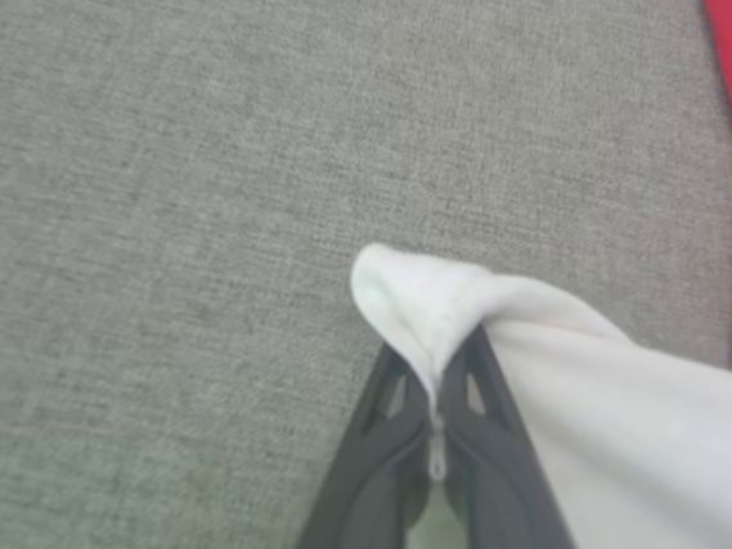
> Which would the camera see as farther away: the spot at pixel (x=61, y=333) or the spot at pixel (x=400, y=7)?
The spot at pixel (x=400, y=7).
